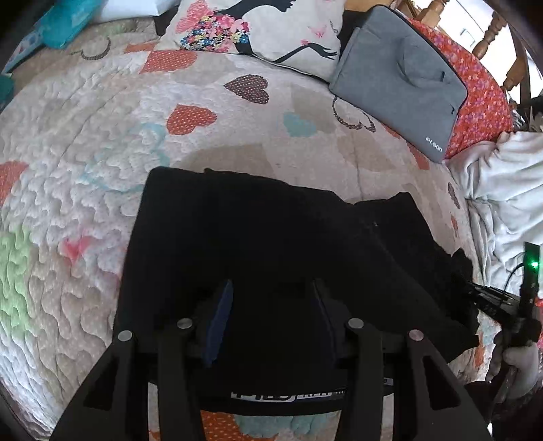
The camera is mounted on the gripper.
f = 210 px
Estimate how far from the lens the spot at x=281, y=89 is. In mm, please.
Roughly 288 mm.
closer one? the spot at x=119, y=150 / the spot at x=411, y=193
The spot at x=119, y=150.
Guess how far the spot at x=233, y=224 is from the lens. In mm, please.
Roughly 136 mm.
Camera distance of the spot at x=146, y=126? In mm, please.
Roughly 178 mm.
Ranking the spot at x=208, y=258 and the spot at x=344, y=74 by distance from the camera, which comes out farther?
The spot at x=344, y=74.
